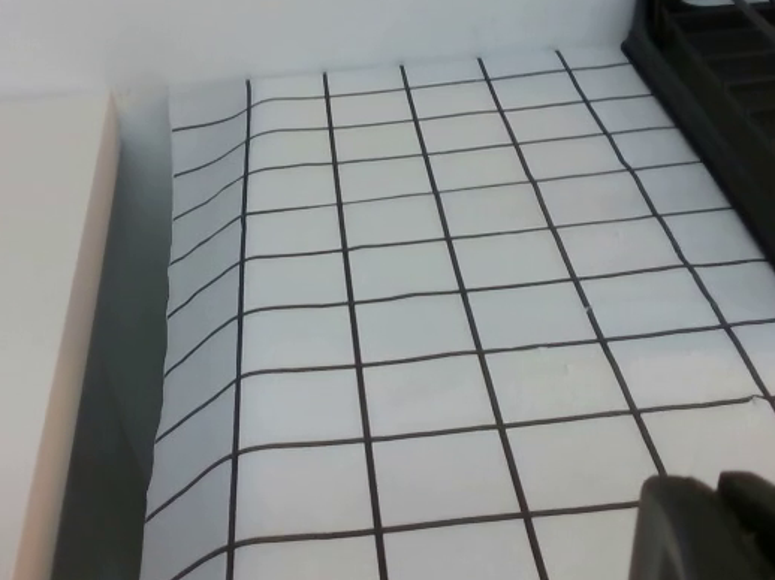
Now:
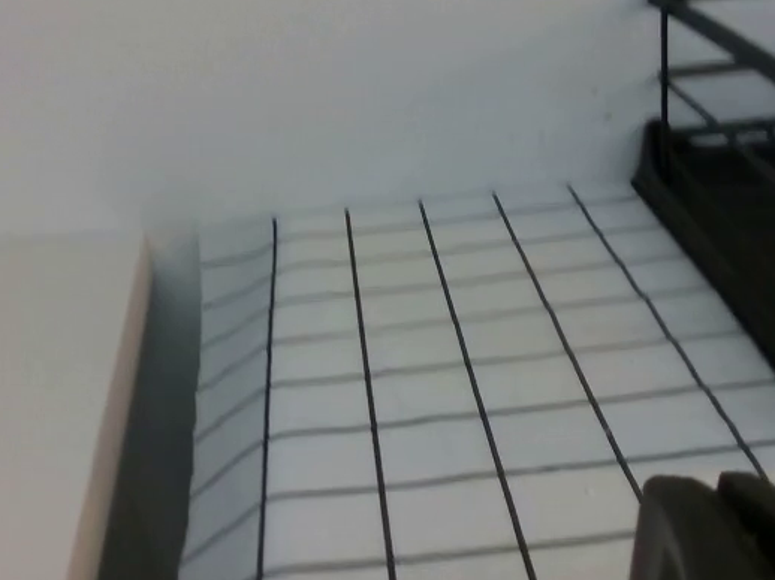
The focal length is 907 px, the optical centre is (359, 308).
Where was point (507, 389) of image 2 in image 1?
[488, 265]
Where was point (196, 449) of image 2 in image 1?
[170, 325]
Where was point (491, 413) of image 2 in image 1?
[471, 289]
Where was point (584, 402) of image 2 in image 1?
[565, 280]
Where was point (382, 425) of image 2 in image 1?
[359, 300]
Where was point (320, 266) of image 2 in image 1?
[296, 134]
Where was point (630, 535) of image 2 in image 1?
[608, 414]
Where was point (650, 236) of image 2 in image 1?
[639, 105]
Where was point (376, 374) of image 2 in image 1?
[353, 247]
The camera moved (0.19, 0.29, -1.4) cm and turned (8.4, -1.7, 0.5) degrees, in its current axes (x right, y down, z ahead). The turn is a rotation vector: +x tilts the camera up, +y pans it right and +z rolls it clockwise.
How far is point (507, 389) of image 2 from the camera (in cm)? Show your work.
In image 1: (488, 265)
Lens distortion: small
With the camera's turn undone = (488, 265) rotated by (-8.4, 1.7, -0.5) degrees = (516, 397)
Disparity in x = 516 - 507 = 9 px, too small to triangulate
Depth ≈ 42.5 cm
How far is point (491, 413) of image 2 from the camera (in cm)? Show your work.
In image 1: (471, 289)
Lens distortion: small
With the camera's turn undone = (471, 289) rotated by (-8.4, 1.7, -0.5) degrees = (500, 422)
Disparity in x = 500 - 491 = 9 px, too small to triangulate
Depth ≈ 41.1 cm
